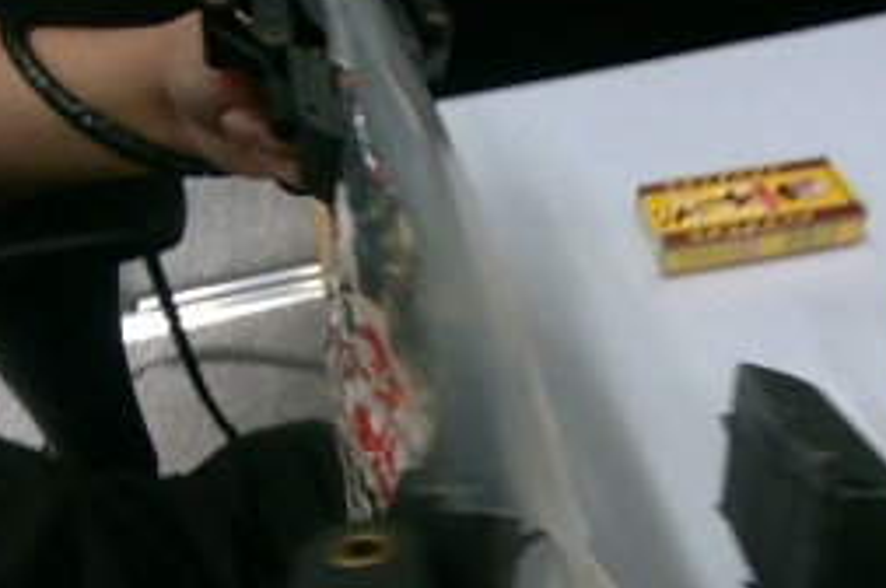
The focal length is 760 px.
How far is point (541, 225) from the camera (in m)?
0.47
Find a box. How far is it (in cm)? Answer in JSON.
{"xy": [740, 215], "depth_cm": 43.1}
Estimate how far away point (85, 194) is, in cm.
43.0
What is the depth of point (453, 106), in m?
0.57
